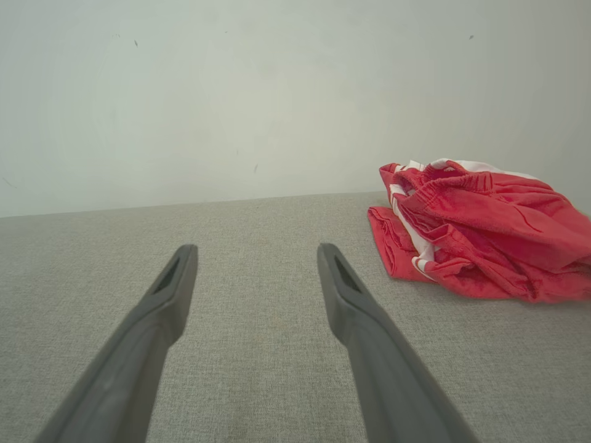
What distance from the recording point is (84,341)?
0.217 metres

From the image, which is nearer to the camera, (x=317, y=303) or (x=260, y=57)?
(x=317, y=303)

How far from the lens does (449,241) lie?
235mm

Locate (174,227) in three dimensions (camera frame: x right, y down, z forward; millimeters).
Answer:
(-151, 8, 365)

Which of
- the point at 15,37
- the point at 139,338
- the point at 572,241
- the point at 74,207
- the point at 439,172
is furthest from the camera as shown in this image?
the point at 74,207

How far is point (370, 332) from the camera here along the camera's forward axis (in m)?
0.075

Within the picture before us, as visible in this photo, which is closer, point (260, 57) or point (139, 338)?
point (139, 338)

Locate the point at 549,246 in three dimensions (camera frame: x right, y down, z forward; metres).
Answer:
(0.174, 0.017, 0.219)

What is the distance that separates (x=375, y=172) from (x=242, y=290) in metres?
0.421

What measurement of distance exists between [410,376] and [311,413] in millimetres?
141

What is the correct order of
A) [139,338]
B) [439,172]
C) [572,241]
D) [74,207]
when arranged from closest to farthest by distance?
1. [139,338]
2. [572,241]
3. [439,172]
4. [74,207]

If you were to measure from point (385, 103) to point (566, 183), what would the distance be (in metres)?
0.395

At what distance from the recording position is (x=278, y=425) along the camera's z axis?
0.566ft

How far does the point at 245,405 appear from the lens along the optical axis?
181mm

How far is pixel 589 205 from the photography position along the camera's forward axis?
0.635 metres

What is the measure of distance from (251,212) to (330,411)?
0.268m

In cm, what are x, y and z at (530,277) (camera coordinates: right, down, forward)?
(17.3, 4.2, 23.5)

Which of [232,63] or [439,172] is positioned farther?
[232,63]

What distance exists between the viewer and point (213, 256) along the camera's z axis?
0.305m

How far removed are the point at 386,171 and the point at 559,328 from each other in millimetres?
216

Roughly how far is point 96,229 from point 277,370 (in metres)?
0.308

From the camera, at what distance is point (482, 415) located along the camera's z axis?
17.7 cm

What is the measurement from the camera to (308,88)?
526 millimetres
